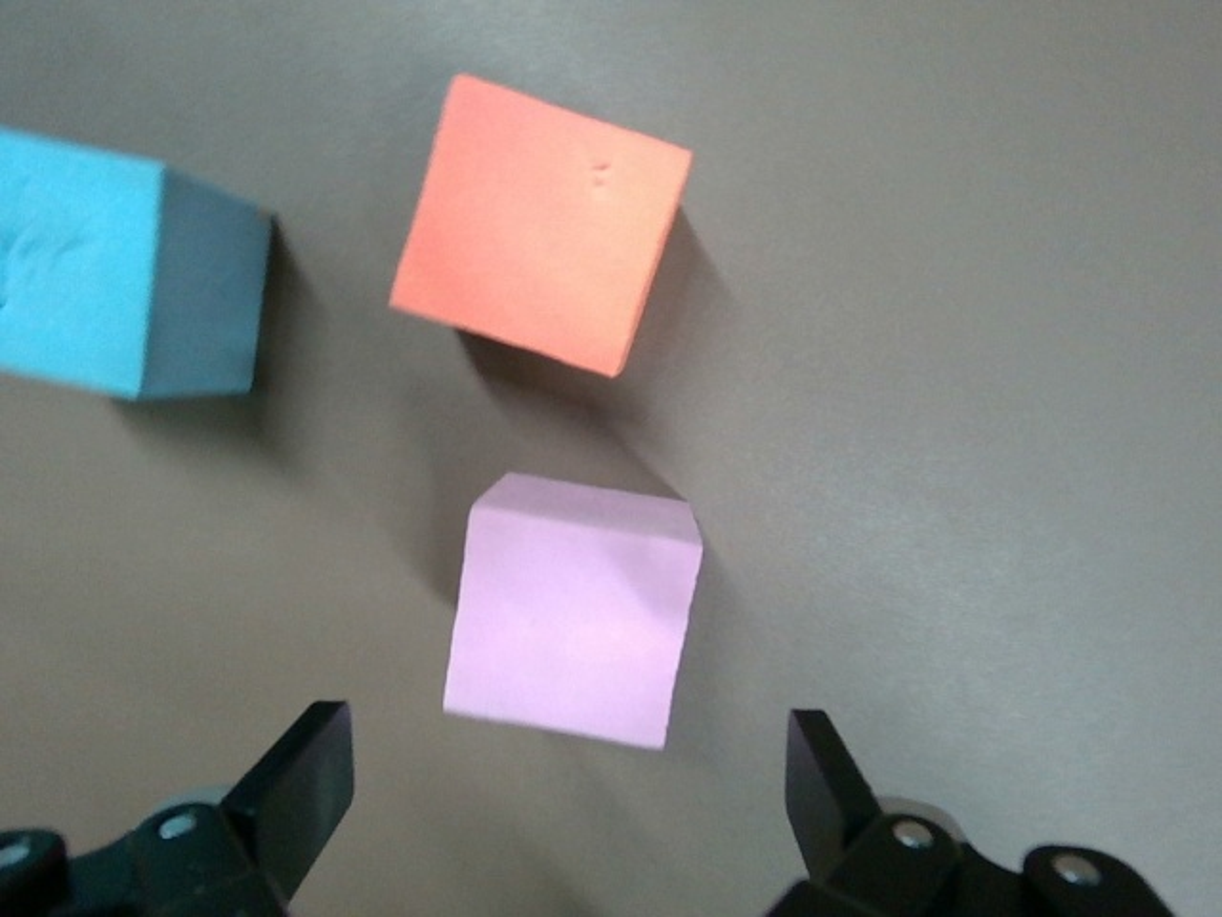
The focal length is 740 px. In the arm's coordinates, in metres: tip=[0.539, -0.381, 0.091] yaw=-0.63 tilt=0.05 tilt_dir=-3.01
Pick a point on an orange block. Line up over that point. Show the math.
Orange block: pixel (539, 222)
Going straight down, the gripper lands at: (584, 677)
Error right in the picture ≈ -0.008 m
Error up in the picture ≈ 0.120 m
Picture right, in the arm's axes = (cos(yaw), sin(yaw)) = (cos(-0.63), sin(-0.63)) = (0.808, -0.589)
Picture up, in the arm's axes = (-sin(yaw), cos(yaw)) = (0.589, 0.808)
Move = error right · picture right + error up · picture up = -0.008 · (0.808, -0.589) + 0.120 · (0.589, 0.808) = (0.064, 0.102) m
Target = tip + move = (0.539, -0.381) + (0.064, 0.102) = (0.603, -0.279) m
Distance to move = √(0.064² + 0.102²) = 0.120 m
Lined up before the move (within 0.02 m)? 0.120 ≥ 0.02, so no
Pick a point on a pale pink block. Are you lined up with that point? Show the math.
Pale pink block: pixel (575, 610)
Going straight down, the gripper lands at: (584, 677)
Error right in the picture ≈ -0.003 m
Error up in the picture ≈ 0.019 m
Picture right, in the arm's axes = (cos(yaw), sin(yaw)) = (cos(-0.63), sin(-0.63)) = (0.808, -0.589)
Picture up, in the arm's axes = (-sin(yaw), cos(yaw)) = (0.589, 0.808)
Move = error right · picture right + error up · picture up = -0.003 · (0.808, -0.589) + 0.019 · (0.589, 0.808) = (0.009, 0.017) m
Target = tip + move = (0.539, -0.381) + (0.009, 0.017) = (0.548, -0.364) m
Distance to move = √(0.009² + 0.017²) = 0.019 m
Lined up (within 0.02 m)? 0.019 < 0.02, so yes
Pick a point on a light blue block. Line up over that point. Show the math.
Light blue block: pixel (117, 266)
Going straight down, the gripper lands at: (584, 677)
Error right in the picture ≈ -0.122 m
Error up in the picture ≈ 0.113 m
Picture right, in the arm's axes = (cos(yaw), sin(yaw)) = (cos(-0.63), sin(-0.63)) = (0.808, -0.589)
Picture up, in the arm's axes = (-sin(yaw), cos(yaw)) = (0.589, 0.808)
Move = error right · picture right + error up · picture up = -0.122 · (0.808, -0.589) + 0.113 · (0.589, 0.808) = (-0.032, 0.163) m
Target = tip + move = (0.539, -0.381) + (-0.032, 0.163) = (0.507, -0.218) m
Distance to move = √((-0.032)² + 0.163²) = 0.166 m
Lined up before the move (within 0.02 m)? 0.166 ≥ 0.02, so no
